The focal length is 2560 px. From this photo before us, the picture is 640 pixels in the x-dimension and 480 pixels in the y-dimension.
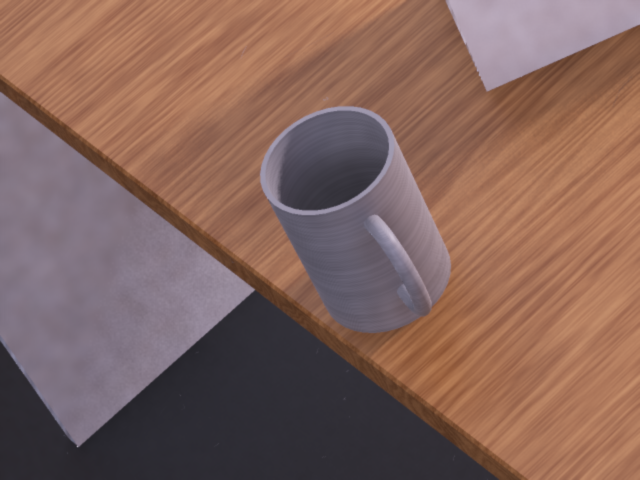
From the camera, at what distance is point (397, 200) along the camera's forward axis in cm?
140.2

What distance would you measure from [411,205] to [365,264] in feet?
0.136

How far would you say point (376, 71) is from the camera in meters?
1.596

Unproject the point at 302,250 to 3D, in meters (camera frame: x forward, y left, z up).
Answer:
(1.422, 0.010, -0.006)

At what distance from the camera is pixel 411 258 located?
1.429 meters

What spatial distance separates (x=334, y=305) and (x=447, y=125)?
0.156m

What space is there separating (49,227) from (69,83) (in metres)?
0.882

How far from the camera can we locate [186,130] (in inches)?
63.75

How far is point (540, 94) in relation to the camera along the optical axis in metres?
1.537

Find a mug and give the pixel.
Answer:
[366,237]

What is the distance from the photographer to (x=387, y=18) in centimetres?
162.3

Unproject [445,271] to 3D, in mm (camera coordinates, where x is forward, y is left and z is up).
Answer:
(1464, -72, -18)

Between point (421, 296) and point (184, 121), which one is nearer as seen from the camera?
point (421, 296)

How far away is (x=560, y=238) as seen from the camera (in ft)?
4.791

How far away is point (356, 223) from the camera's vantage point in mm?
1391

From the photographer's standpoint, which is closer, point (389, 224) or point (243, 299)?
point (389, 224)

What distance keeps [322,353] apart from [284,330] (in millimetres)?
60

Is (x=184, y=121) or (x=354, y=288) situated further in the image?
(x=184, y=121)
